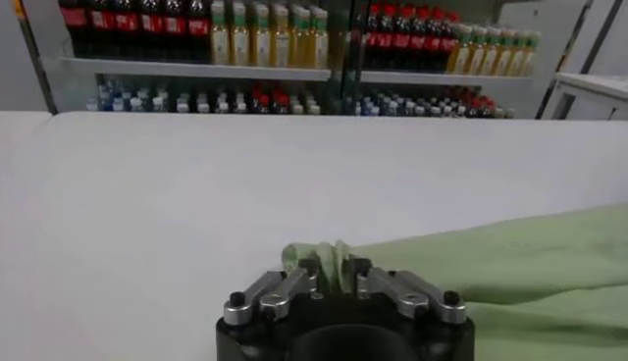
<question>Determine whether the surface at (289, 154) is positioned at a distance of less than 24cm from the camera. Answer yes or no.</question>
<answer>no</answer>
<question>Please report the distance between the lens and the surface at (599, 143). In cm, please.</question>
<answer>Depth: 59.9cm.</answer>
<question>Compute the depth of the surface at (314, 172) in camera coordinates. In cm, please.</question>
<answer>The camera is 40.2cm from the surface at (314, 172).</answer>
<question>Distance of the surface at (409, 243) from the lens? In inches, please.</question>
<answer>About 11.9in.</answer>
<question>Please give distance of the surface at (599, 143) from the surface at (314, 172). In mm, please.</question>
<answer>Straight line: 570mm.</answer>
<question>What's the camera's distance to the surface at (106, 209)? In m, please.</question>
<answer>Close to 0.300m.</answer>
